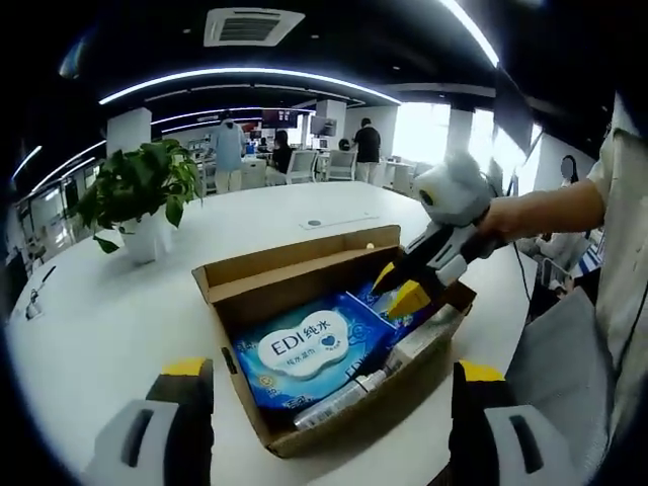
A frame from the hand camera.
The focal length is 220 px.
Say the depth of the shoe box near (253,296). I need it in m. 0.220 m
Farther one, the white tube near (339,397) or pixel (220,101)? Pixel (220,101)
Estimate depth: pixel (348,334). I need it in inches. 9.5 in
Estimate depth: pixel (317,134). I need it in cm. 318.6 cm
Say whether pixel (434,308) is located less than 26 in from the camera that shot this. Yes
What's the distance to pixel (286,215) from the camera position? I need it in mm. 677 mm
